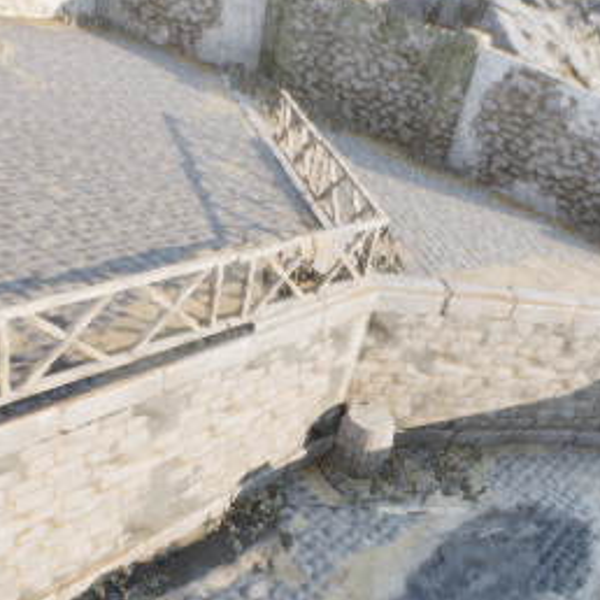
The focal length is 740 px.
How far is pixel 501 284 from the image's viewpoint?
47.0 ft

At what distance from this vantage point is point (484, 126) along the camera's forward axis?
2013 centimetres

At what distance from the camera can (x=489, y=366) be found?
14.3 metres

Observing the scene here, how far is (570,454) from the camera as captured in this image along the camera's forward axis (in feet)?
50.9

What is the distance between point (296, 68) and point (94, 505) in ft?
55.9

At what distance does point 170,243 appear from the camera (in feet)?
41.8

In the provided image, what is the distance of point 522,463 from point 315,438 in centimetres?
462

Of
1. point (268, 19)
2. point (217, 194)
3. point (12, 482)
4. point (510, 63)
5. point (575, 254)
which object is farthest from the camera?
point (268, 19)

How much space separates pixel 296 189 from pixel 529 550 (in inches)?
344

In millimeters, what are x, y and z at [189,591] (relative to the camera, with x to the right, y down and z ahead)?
(-1578, 4192, 10291)

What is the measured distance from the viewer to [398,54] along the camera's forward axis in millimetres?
21389

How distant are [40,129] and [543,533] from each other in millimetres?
12455

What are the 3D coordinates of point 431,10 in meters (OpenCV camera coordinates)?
(4.19, -8.52, 24.67)

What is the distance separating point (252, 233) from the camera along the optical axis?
13859 mm

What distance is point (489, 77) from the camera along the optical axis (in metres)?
19.8

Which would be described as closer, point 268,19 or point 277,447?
point 277,447

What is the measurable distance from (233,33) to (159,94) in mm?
5168

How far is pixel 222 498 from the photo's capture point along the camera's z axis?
11704mm

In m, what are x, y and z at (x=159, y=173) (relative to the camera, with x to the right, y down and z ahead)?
(-2.59, -2.24, 15.52)

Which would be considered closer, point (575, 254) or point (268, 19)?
point (575, 254)

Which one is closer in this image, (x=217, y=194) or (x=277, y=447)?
(x=277, y=447)

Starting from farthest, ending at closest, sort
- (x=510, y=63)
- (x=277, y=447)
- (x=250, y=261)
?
(x=510, y=63)
(x=277, y=447)
(x=250, y=261)

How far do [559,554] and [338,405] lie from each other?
4894 mm
